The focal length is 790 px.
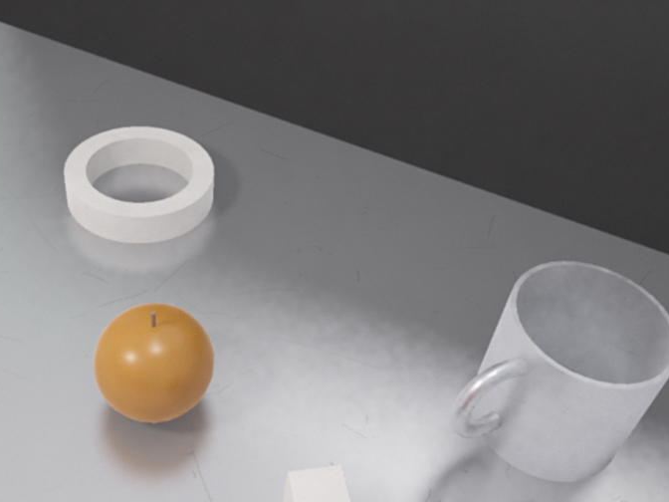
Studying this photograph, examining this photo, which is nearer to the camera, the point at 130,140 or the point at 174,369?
the point at 174,369

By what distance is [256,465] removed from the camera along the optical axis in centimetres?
42.9

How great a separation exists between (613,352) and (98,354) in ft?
0.975

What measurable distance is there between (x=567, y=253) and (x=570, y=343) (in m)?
0.118

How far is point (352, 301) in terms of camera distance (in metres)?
0.529

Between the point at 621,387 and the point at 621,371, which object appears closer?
the point at 621,387

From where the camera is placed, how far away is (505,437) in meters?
0.445

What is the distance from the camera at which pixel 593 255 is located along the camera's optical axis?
1.961ft

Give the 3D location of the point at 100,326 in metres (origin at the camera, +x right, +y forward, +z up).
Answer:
(-0.145, 0.484, -0.046)

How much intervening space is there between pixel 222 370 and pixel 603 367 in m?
0.231

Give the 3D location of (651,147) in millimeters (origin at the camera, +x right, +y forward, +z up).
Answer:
(306, 776, 100)

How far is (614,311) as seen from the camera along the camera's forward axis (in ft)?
1.523

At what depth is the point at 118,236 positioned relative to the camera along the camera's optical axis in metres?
0.537

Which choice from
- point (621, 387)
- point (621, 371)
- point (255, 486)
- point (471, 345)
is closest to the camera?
point (621, 387)

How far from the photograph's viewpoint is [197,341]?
419 mm

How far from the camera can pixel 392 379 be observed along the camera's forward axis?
0.485 metres

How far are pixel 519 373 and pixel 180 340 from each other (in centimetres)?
17.6
